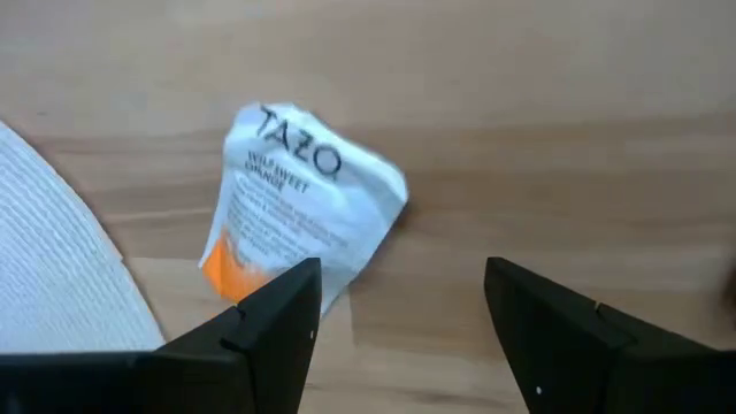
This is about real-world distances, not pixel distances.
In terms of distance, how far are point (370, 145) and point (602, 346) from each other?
0.263 feet

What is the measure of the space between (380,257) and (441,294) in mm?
24

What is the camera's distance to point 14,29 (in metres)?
0.145

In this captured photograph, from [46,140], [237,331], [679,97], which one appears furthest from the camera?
[46,140]

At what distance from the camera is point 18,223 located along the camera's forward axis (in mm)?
178

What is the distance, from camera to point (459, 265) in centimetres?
12.0

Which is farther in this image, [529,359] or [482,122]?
[482,122]

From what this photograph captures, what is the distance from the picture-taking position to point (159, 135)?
0.457 feet

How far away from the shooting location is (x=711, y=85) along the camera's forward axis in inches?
3.44

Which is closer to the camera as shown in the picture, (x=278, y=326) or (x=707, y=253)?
(x=278, y=326)

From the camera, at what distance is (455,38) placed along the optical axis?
101mm

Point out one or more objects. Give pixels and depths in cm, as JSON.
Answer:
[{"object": "white-and-orange tea sachet", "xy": [306, 219], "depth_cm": 12.3}]

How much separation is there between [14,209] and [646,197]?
25.7 centimetres

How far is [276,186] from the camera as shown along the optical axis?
123mm

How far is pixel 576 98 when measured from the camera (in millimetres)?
96

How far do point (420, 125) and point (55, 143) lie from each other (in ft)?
0.514

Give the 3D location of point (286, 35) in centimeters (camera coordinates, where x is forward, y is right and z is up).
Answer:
(11.4, -2.7, 5.4)

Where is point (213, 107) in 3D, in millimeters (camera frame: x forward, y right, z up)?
(129, -56, 36)
